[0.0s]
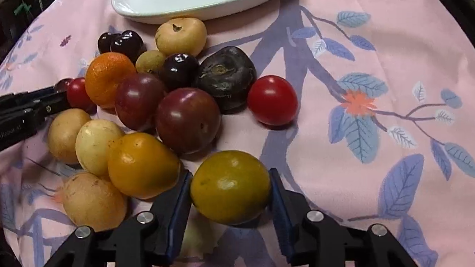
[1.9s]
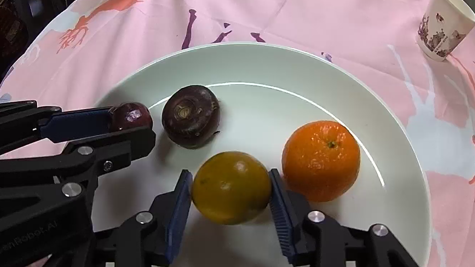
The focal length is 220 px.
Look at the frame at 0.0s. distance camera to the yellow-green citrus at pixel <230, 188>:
9 cm.
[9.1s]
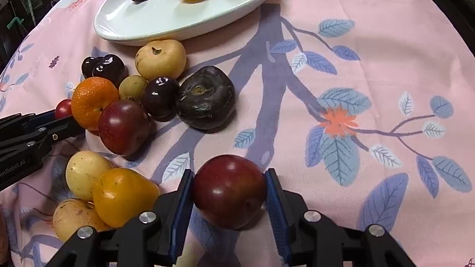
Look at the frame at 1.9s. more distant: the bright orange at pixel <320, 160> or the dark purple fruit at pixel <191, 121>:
The dark purple fruit.
